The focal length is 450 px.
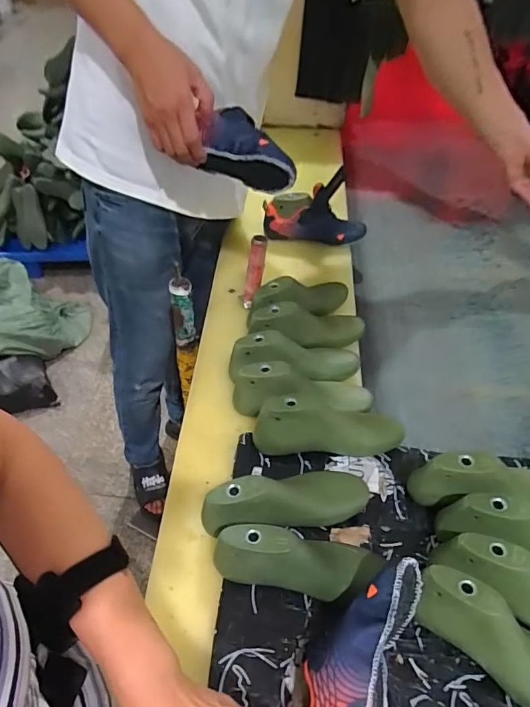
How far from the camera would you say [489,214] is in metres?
1.295

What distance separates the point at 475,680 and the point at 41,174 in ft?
7.616

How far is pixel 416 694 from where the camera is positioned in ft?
1.269

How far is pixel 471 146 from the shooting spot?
4.599 feet

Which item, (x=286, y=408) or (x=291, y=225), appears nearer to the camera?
(x=286, y=408)

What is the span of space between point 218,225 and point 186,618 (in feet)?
2.755

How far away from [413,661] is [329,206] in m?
0.886

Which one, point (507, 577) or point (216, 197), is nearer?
point (507, 577)

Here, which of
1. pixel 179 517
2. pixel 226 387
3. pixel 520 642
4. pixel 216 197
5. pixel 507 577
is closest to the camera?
pixel 520 642

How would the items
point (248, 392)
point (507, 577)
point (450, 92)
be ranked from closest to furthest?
point (507, 577)
point (248, 392)
point (450, 92)

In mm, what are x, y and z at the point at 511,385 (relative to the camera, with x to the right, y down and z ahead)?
(424, 76, 835)

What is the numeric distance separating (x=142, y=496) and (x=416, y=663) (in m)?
1.026

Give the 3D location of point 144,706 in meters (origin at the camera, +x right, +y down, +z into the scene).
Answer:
(-0.085, 0.249, 0.256)

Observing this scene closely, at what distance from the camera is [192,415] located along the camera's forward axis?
67.1cm

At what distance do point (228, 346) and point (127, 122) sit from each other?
1.215ft

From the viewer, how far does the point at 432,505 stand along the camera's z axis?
1.797ft

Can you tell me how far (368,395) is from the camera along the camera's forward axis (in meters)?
0.682

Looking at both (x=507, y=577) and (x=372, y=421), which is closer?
(x=507, y=577)

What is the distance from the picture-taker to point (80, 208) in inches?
81.39

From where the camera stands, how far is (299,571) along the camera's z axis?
42.3 centimetres

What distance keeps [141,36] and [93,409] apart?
1180mm

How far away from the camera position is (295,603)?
44.5 cm

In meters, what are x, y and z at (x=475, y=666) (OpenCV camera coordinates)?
(0.217, 0.324, 0.411)
